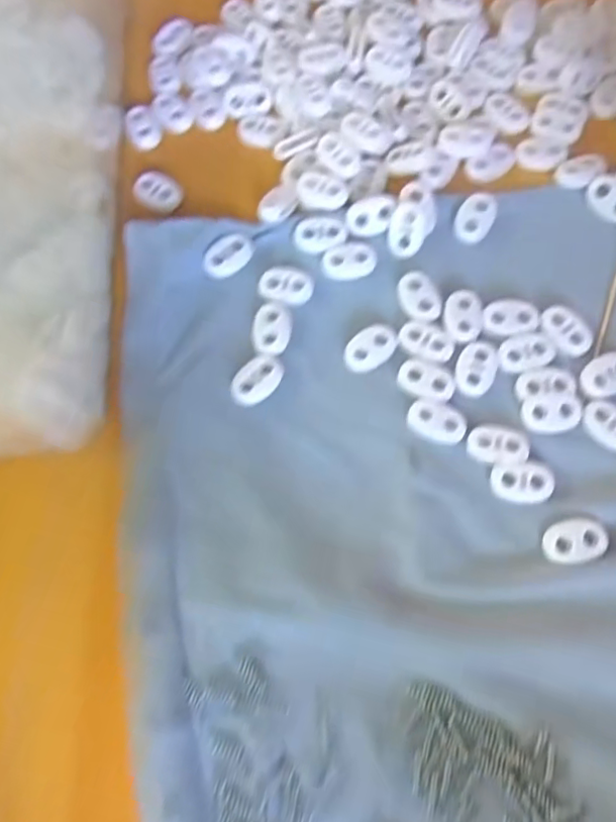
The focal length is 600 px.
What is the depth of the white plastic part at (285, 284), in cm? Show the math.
Endpoints: (257, 286), (314, 286)
Physical size ≈ 2.3 cm
Size in pixels = 314 − 257 = 57 px
Depth = focal length × physical size ÷ size in pixels = 600 × 2.3 ÷ 57 = 24.2 cm
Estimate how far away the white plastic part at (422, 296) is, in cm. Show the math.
Endpoints: (418, 271), (418, 320)
Physical size ≈ 2.0 cm
Size in pixels = 320 − 271 = 49 px
Depth = focal length × physical size ÷ size in pixels = 600 × 2.0 ÷ 49 = 24.5 cm
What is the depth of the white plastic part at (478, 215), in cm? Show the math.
Endpoints: (475, 193), (475, 244)
Physical size ≈ 2.1 cm
Size in pixels = 244 − 193 = 51 px
Depth = focal length × physical size ÷ size in pixels = 600 × 2.1 ÷ 51 = 24.7 cm
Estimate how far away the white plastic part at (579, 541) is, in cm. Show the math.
Endpoints: (541, 541), (609, 541)
Physical size ≈ 2.4 cm
Size in pixels = 609 − 541 = 68 px
Depth = focal length × physical size ÷ size in pixels = 600 × 2.4 ÷ 68 = 21.2 cm
